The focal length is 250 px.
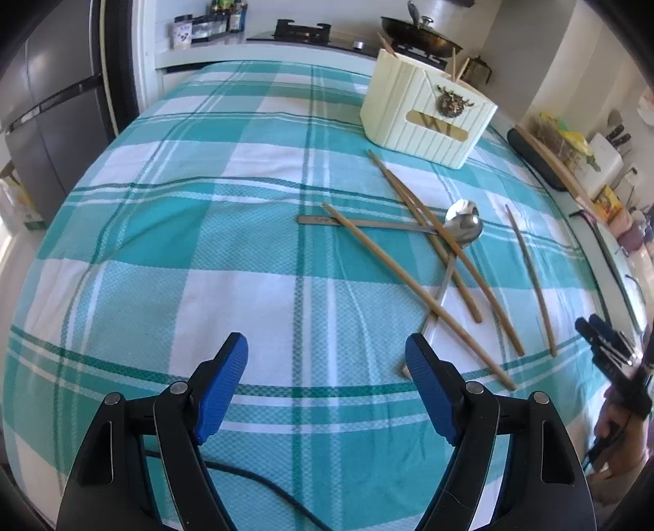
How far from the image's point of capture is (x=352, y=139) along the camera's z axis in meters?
0.296

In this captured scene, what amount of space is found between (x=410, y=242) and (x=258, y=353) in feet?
0.513

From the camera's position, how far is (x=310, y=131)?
287 mm

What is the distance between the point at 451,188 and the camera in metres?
0.285

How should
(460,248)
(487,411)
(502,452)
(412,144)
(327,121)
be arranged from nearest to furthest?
(487,411), (502,452), (460,248), (412,144), (327,121)

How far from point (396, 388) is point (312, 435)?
0.198 feet

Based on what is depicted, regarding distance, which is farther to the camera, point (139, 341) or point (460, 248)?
point (460, 248)

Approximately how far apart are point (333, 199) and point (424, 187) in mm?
123

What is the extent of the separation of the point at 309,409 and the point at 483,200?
0.337 meters

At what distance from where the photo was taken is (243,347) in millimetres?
107

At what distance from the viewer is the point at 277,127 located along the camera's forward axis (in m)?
0.280

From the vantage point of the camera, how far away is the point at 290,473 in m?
0.106

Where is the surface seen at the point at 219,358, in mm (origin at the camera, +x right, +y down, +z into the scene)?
(-41, 34, 89)

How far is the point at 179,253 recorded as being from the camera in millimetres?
164

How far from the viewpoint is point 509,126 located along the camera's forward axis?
49.7cm

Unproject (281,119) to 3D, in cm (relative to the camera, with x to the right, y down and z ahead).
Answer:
(-5.9, -20.3, 29.4)

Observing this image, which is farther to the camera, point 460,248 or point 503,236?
point 503,236
